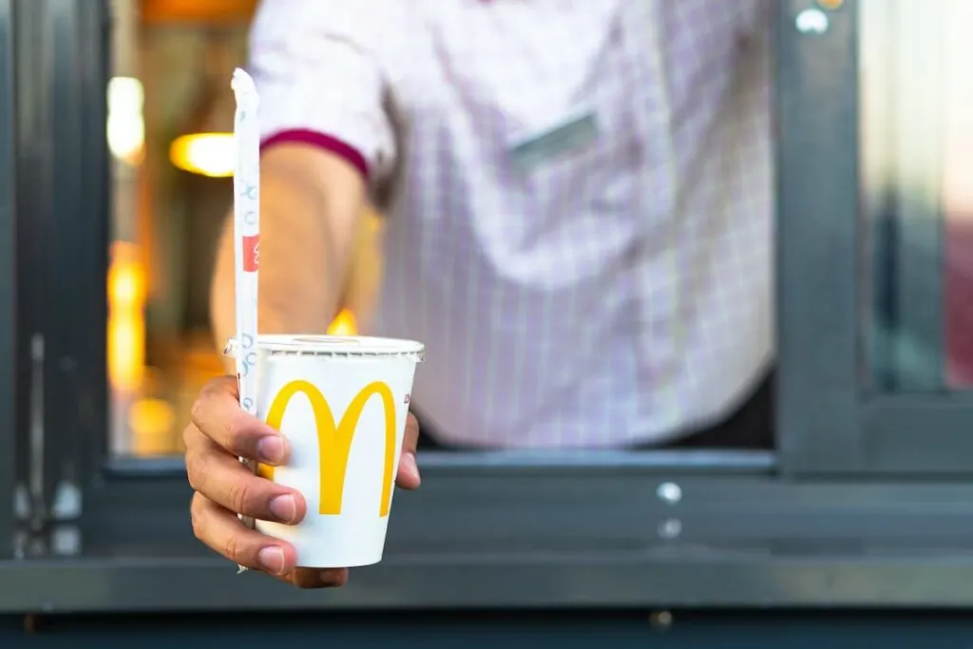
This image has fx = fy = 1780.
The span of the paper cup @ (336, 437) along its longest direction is 4 inches.
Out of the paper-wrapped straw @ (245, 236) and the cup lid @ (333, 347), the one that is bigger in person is the paper-wrapped straw.
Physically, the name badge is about 3 inches in length.
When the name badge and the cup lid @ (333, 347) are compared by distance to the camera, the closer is the cup lid.
